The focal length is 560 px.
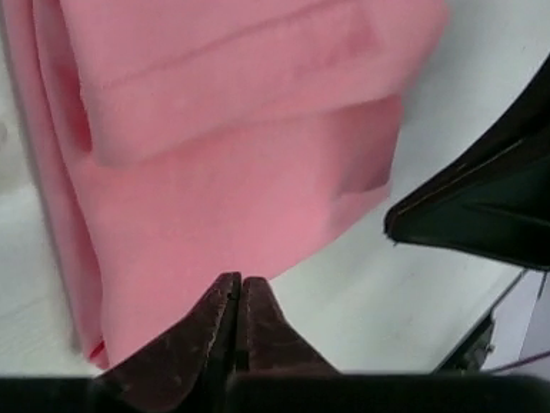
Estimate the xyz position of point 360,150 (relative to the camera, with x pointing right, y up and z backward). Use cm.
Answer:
(4.2, 2.7, -27.9)

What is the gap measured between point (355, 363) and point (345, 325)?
0.05 m

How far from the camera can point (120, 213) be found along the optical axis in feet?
0.61

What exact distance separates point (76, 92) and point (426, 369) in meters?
0.47

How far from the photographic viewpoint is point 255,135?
0.730ft

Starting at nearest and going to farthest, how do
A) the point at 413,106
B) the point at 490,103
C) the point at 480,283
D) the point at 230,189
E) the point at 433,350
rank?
the point at 230,189 < the point at 413,106 < the point at 490,103 < the point at 433,350 < the point at 480,283

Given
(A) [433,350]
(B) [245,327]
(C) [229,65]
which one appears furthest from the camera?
(A) [433,350]

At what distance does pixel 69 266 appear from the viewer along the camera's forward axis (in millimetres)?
184

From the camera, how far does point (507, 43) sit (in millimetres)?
424

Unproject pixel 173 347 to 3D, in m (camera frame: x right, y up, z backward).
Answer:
(-0.017, -0.024, -0.093)

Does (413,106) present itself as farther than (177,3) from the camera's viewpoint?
Yes

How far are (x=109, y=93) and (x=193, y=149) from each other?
5.3 centimetres

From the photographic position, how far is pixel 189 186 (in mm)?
208

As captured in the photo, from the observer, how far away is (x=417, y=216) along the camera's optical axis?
0.25m

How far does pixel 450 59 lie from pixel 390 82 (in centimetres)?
13.2

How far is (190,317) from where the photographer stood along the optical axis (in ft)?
0.36

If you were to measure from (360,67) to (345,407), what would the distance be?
0.20 meters

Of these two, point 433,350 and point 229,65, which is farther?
point 433,350

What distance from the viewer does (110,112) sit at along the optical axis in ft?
0.50

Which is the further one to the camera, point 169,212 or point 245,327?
point 169,212

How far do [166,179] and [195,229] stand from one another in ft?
0.08

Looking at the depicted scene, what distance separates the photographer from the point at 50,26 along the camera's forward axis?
148 millimetres

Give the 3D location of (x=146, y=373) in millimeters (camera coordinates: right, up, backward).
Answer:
(-19, -25, -81)
